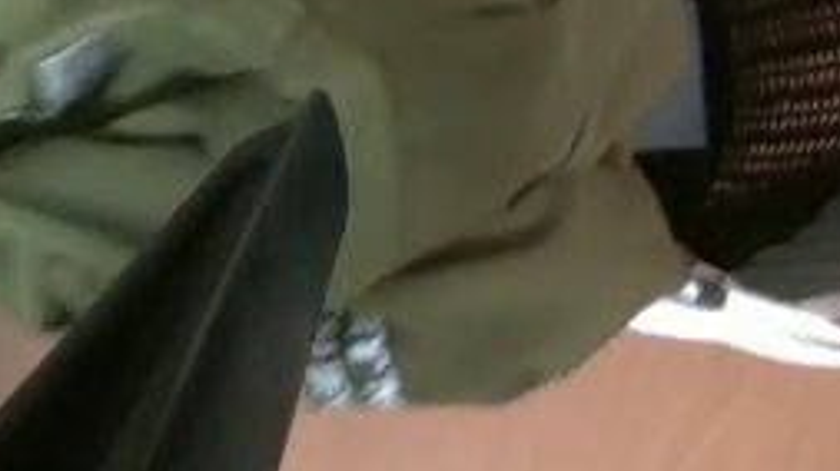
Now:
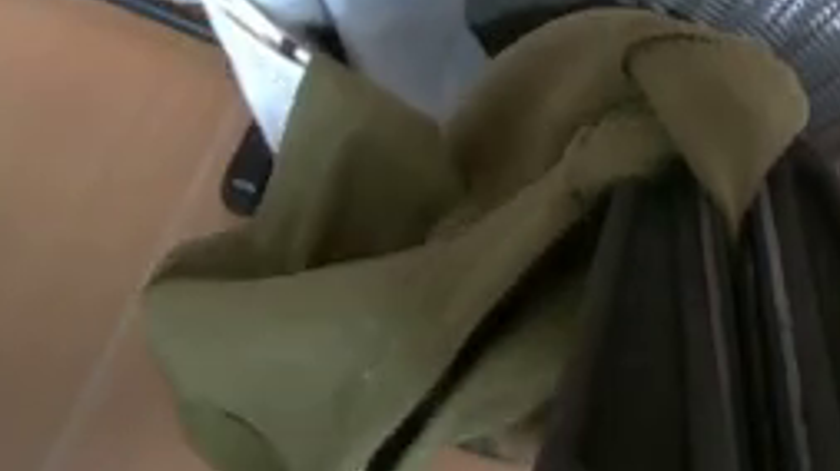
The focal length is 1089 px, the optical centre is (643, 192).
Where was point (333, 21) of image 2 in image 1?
out of view
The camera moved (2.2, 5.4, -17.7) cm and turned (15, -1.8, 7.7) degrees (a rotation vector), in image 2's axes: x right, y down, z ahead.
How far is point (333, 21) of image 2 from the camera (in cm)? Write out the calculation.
Match in image 1: out of view, so can't triangulate
Depth ~ 45.1 cm
